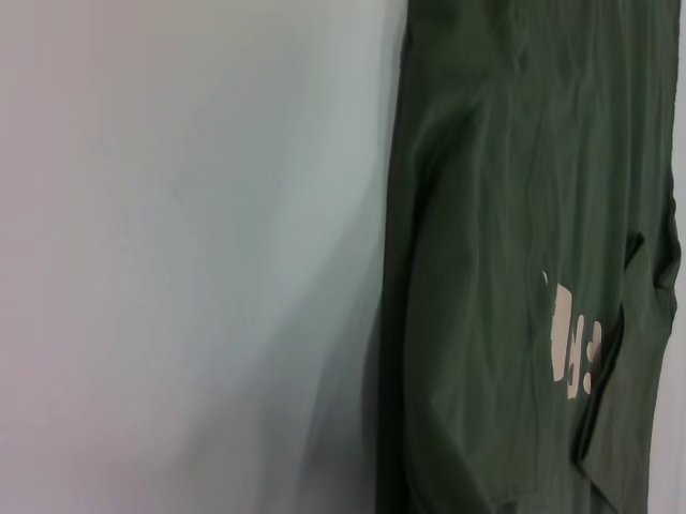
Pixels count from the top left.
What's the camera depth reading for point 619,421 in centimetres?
42.9
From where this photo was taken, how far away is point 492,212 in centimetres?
27.1
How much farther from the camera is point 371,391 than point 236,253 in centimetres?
4.9
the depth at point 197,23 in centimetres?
15.2
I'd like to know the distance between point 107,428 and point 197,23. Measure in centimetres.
9.2
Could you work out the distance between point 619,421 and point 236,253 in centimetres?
35.5
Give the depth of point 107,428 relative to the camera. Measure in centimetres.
13.4
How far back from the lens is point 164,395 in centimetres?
14.5
